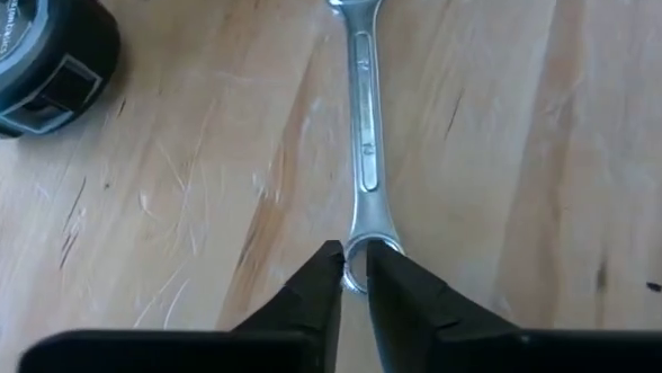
Tell me how far into the scene the spot at pixel (7, 168) sits, measured from the camera.
A: 15.3 cm
B: 7.1 cm
C: 3.3 cm
D: 32.8 cm
A
Tell me how far into the scene the spot at pixel (88, 252) sits, measured from the camera.
A: 13.9 cm
B: 20.7 cm
A
Tell me how far into the scene the spot at pixel (633, 21) sits, measured from the camera.
A: 23.2 cm
B: 13.6 cm
B
Tell me how far into the scene the spot at pixel (205, 12) sits, measured from the camera.
A: 16.0 cm
B: 27.6 cm
A
